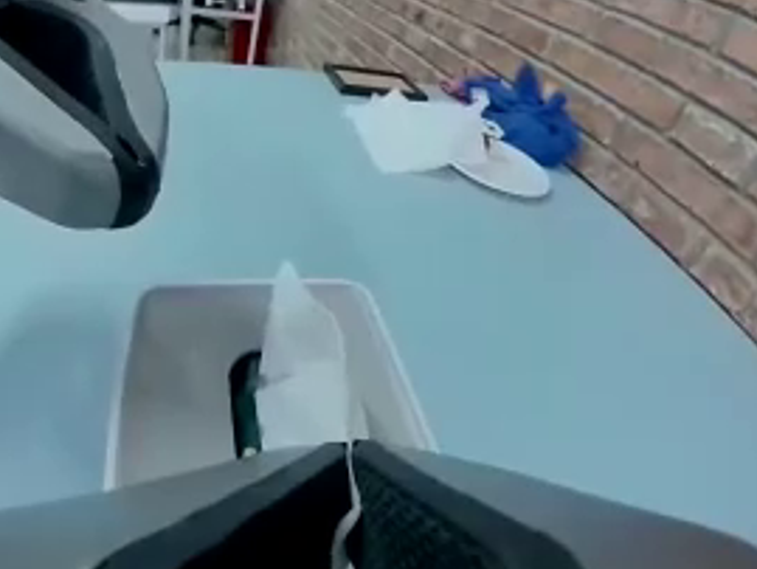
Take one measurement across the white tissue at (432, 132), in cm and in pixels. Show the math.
Real size ≈ 15.6 cm
Edge pixels: (358, 132), (482, 132)
Size in pixels = 482 - 358 = 124 px
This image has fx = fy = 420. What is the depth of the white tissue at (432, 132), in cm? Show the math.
Distance from the camera = focal length × real size / size in pixels = 420 × 15.6 / 124 = 52.8 cm
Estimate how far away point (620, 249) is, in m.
0.457
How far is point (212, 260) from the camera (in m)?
0.305
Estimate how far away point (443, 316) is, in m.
0.310
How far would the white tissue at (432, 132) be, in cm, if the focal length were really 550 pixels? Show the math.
Distance from the camera = focal length × real size / size in pixels = 550 × 15.6 / 124 = 69.2 cm
